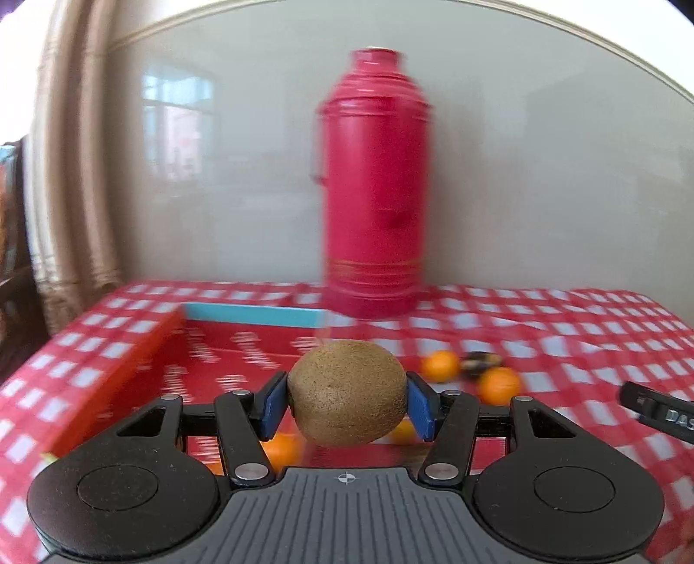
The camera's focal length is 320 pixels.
Input: If the image were displayed upside down on a monitor, which of the tall red thermos or the brown kiwi would a viewer see further down the screen? Answer in JSON.
Output: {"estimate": "the tall red thermos"}
Input: In image terms, which way, right or left, should the gripper shift to go from the dark fruit at 479,360 over to the brown kiwi? Answer in JSON.
Output: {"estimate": "left"}
Input: Is it a mistake to think the tall red thermos is larger in real life than the brown kiwi? Answer in JSON.
Output: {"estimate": "no"}
Input: Coming at the dark fruit at 479,360 from the same side as the brown kiwi: is that the left or right in the camera image? Answer in JSON.
Output: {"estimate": "left"}
Input: If I'm setting the tall red thermos down, will it need less room than the brown kiwi? Answer in JSON.
Output: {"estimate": "no"}
Input: Suppose someone insists the dark fruit at 479,360 is not closer to the camera than the brown kiwi. Are they wrong or right? Answer in JSON.
Output: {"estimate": "right"}
